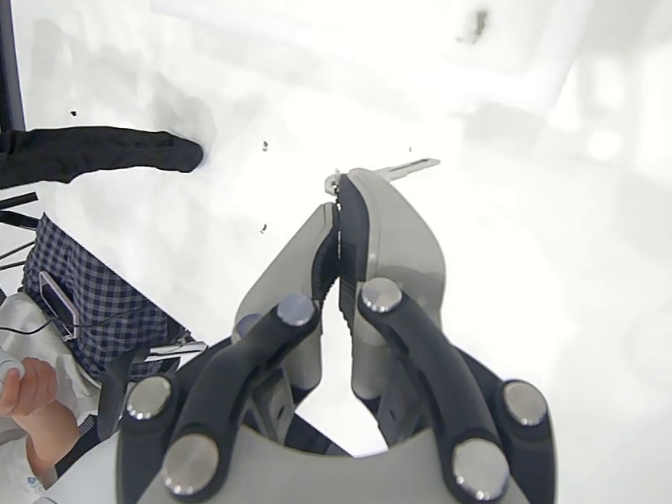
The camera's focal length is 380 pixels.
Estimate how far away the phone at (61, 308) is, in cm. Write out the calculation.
True span ≈ 15.3 cm
Edge pixels: (42, 271), (76, 336)
Apparent span = sqrt((76 - 42)^2 + (336 - 271)^2) = 73 px
Depth = focal length * true span / apparent span = 380 * 15.3 / 73 = 79.6 cm
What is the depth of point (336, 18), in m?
0.233
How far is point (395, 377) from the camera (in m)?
0.082
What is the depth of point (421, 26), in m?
0.210
